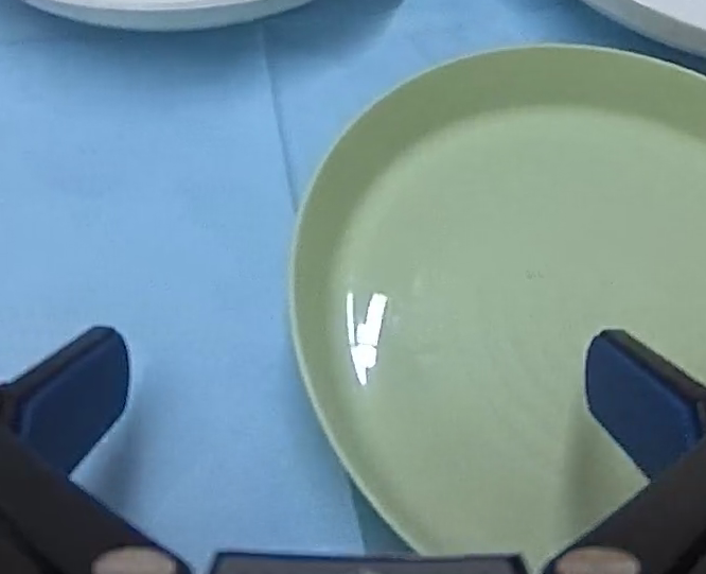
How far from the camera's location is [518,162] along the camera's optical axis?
0.731 feet

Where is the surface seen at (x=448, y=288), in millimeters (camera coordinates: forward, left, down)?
(197, -24, 0)

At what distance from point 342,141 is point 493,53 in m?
0.060

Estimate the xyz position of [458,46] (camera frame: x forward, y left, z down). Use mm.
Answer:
(256, -36, -81)

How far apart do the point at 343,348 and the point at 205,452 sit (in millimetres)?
40

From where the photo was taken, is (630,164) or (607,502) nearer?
(607,502)

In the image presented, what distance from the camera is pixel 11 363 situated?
171 millimetres

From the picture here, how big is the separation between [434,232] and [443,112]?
0.126 ft

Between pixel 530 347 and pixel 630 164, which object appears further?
pixel 630 164

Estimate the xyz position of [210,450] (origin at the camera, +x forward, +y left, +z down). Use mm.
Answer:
(166, 30, 36)

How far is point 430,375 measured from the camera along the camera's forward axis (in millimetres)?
183

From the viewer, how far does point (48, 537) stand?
0.224ft

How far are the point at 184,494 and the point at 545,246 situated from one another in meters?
0.112

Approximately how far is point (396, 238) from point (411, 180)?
0.065 feet

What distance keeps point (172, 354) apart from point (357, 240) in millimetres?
55

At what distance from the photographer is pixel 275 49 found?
0.244 metres

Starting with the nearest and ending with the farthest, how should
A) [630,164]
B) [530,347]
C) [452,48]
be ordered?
[530,347] < [630,164] < [452,48]

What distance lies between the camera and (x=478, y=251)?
20.4 centimetres

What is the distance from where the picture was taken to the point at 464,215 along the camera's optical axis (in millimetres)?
210

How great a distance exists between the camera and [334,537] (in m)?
0.158

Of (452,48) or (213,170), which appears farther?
(452,48)

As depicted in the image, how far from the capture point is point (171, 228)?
19.7 centimetres

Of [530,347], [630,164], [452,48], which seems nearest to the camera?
[530,347]
